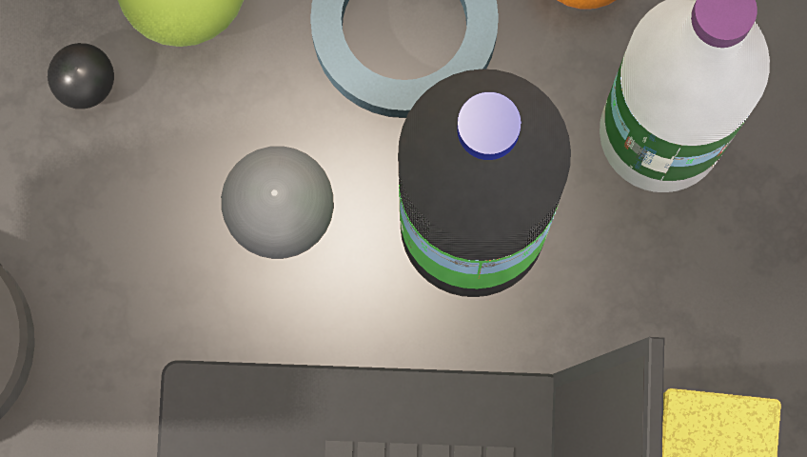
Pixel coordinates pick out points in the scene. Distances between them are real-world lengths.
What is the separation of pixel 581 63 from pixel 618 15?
1.47 inches

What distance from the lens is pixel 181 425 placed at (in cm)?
142.1

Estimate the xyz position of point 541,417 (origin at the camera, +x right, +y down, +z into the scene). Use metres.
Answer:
(0.082, 0.112, 1.421)

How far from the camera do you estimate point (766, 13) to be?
4.825ft

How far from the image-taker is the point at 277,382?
1.43 meters

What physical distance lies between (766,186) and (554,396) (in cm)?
18.4

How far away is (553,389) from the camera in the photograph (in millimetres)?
1423

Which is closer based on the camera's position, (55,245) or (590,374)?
(590,374)

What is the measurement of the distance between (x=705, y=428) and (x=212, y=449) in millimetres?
289

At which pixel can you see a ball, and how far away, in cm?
[277, 202], 138.6 cm

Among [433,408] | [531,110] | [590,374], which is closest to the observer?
[531,110]

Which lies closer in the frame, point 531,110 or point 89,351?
point 531,110

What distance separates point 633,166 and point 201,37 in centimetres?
26.6

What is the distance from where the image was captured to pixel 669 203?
145.3 centimetres

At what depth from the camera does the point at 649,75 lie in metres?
1.26

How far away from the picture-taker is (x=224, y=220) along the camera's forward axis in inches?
55.66

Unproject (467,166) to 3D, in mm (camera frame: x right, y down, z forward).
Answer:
(31, -30, 1171)

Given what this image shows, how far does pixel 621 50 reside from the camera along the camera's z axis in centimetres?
146.7
